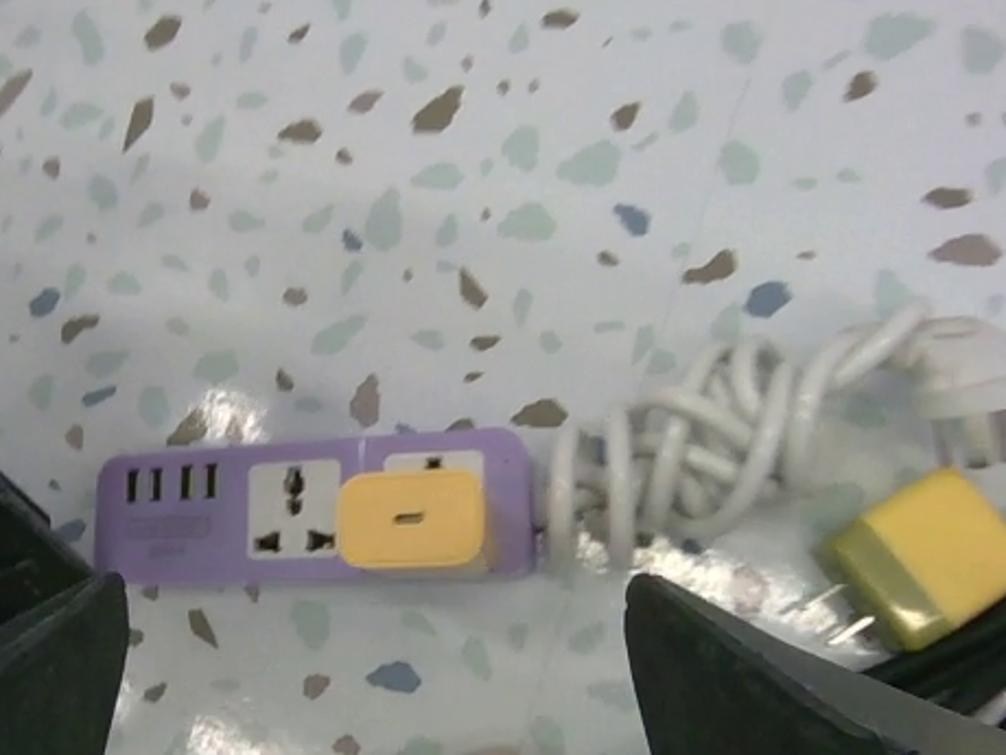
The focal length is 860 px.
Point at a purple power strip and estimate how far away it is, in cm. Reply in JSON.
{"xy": [213, 513], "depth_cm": 30.6}
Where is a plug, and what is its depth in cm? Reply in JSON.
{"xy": [980, 379], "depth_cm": 23.8}
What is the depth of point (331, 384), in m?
0.338
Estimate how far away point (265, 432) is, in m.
0.341
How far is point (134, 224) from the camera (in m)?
0.374
